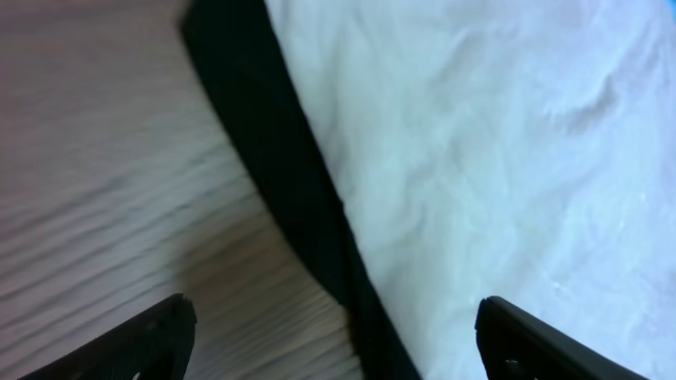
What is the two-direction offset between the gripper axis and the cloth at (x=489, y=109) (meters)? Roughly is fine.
You'd move 0.10 metres right and 0.03 metres up.
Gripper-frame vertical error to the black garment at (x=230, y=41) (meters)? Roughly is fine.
About 0.07 metres up.
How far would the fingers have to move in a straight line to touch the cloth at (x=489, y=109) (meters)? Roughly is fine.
About 0.18 metres.
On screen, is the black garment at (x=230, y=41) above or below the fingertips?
In the 2D image, the black garment at (x=230, y=41) is above the fingertips.
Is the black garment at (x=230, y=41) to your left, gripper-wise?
Yes
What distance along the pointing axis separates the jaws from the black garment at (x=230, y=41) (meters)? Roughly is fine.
The black garment at (x=230, y=41): 0.13 metres.
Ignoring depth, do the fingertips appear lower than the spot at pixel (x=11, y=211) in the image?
Yes.
